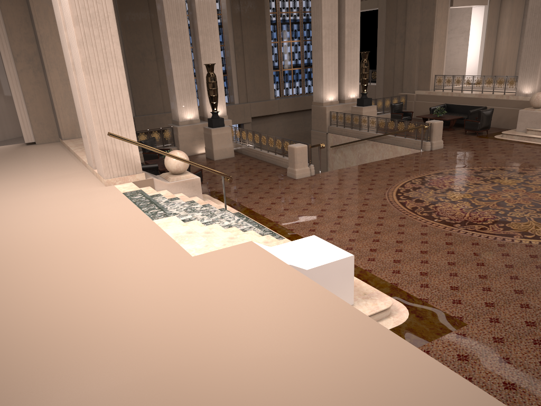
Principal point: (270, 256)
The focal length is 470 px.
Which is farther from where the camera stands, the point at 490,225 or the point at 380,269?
the point at 490,225

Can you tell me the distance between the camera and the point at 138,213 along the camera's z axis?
22.6ft

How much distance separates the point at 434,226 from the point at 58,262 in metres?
6.18

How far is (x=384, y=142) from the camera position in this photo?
1541 cm

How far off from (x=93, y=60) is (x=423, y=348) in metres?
6.85

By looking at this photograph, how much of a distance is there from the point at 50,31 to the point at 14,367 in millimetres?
11516

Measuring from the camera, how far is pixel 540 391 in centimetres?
434

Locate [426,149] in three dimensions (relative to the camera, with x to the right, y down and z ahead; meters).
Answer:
(4.68, -3.21, 13.96)

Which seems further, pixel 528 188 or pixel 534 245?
pixel 528 188

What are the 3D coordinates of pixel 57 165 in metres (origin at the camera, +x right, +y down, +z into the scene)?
(-4.85, -2.07, 10.58)

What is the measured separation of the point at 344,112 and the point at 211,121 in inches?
241

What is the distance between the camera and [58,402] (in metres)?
3.17

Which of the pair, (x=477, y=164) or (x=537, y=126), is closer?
(x=477, y=164)

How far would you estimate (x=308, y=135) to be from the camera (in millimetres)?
26165

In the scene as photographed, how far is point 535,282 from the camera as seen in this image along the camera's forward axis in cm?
626

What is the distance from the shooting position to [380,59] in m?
21.3

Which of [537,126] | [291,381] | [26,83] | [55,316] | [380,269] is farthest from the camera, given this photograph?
[537,126]

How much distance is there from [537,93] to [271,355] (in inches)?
585

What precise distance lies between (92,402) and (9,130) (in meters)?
19.8

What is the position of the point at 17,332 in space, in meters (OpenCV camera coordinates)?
(-2.20, 0.66, 4.04)

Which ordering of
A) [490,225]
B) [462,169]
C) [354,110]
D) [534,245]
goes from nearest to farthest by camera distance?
[534,245] → [490,225] → [462,169] → [354,110]

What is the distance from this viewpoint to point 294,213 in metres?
9.44

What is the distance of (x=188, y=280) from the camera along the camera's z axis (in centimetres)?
475
